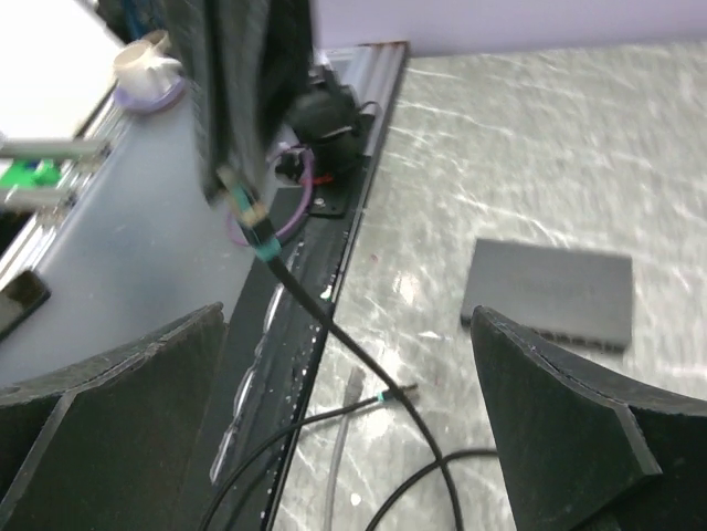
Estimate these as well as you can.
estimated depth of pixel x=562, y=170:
55 cm.
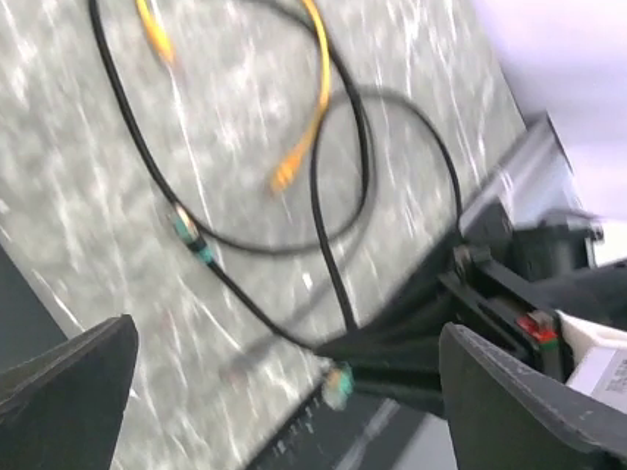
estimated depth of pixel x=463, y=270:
30 cm.
